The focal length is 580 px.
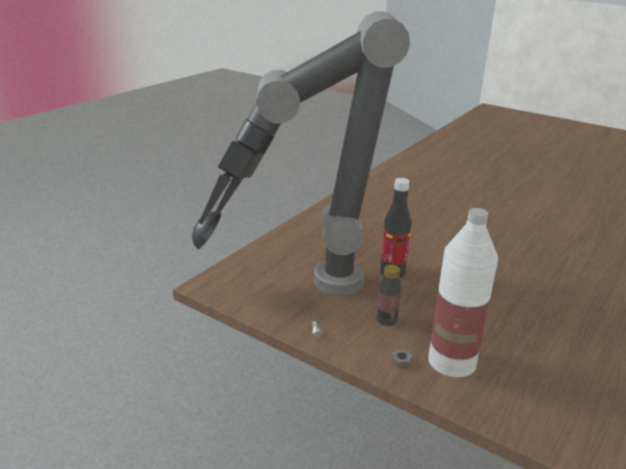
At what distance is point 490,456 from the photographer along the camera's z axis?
81.10 inches

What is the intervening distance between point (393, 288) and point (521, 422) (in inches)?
13.00

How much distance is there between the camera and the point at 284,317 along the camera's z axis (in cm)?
119.5

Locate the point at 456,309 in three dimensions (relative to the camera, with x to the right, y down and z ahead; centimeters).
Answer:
(24.3, 12.7, 98.1)

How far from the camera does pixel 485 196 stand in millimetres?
1741

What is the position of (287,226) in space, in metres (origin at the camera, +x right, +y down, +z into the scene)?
(-0.068, -0.022, 1.546)

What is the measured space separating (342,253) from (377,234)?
0.319 m

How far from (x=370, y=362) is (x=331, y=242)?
265 mm

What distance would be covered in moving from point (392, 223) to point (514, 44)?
5.250 ft

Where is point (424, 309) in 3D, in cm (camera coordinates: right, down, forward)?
(23.5, 15.8, 122.8)

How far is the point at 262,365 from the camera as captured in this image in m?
2.458

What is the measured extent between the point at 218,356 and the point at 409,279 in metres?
1.399

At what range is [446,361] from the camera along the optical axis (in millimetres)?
1037

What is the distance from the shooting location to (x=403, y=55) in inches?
40.56

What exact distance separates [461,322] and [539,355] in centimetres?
22.7

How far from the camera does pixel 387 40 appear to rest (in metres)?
1.017

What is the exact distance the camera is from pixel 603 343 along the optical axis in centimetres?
113.9

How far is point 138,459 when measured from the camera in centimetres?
202.6

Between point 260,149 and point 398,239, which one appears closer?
point 260,149
